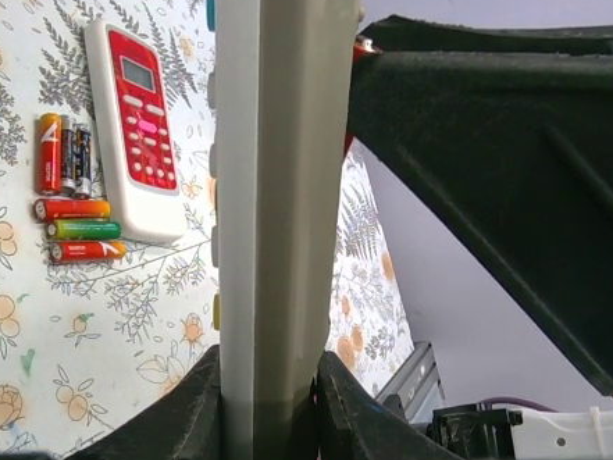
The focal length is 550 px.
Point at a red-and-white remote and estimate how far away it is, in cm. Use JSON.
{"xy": [142, 179], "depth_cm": 31.8}
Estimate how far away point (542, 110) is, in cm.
9.2
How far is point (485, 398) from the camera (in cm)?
80.5
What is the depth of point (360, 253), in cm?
65.8
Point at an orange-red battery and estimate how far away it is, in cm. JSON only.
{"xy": [49, 122], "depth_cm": 27.8}
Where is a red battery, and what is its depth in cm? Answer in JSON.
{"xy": [56, 207], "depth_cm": 26.9}
